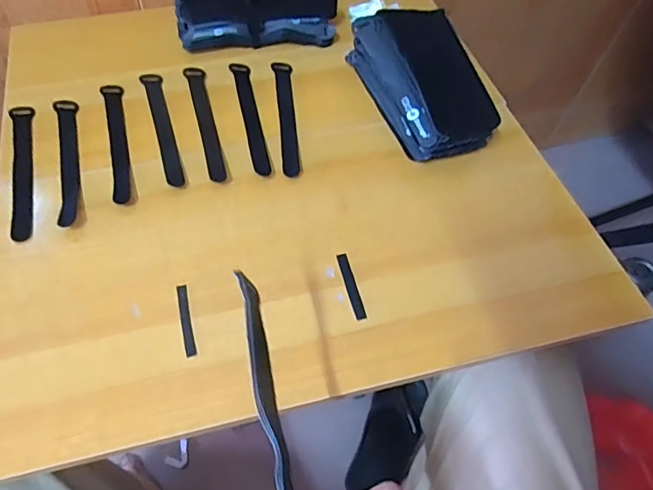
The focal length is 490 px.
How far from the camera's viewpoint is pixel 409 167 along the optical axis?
1.842 feet

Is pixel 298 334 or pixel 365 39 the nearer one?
pixel 298 334

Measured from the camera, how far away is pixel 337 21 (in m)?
0.719

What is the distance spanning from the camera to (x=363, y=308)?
18.13 inches

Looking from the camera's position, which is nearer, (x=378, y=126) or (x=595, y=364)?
(x=378, y=126)

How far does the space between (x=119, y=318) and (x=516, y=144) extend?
47.7 centimetres

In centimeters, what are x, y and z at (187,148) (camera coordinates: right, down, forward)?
(-15.9, -11.0, 54.8)

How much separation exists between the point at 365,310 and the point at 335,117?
254 millimetres

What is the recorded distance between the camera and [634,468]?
2.876ft

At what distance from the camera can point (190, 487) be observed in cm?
81.3

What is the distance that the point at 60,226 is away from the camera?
46.9 centimetres

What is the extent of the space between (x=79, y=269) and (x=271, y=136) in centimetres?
25.5

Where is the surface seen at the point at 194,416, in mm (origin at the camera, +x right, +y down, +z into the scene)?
(-109, 140, 394)

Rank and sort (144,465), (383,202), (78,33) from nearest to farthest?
(383,202) < (78,33) < (144,465)

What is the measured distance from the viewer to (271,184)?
528 mm

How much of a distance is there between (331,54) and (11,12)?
446mm

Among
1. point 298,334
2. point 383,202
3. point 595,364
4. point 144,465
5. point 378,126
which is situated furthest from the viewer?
point 595,364

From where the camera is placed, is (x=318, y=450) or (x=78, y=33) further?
(x=318, y=450)

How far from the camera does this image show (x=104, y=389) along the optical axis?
396 millimetres

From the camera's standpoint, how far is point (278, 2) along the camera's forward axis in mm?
669

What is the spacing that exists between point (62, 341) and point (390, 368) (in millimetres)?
285

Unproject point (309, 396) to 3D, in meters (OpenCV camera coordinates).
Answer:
(-0.016, 0.125, 0.406)

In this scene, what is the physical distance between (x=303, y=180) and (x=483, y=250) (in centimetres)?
20.0
